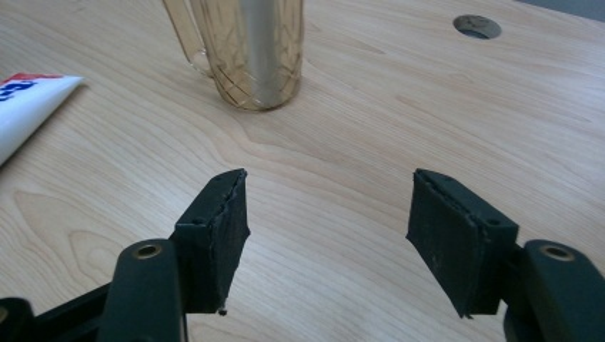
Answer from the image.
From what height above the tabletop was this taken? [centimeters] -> approximately 17.3 cm
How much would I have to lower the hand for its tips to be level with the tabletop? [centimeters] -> approximately 7.7 cm
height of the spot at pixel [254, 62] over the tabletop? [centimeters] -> approximately 4.6 cm
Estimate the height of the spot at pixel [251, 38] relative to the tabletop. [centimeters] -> approximately 6.5 cm
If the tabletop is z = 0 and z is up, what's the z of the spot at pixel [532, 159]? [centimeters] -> approximately 0.0 cm
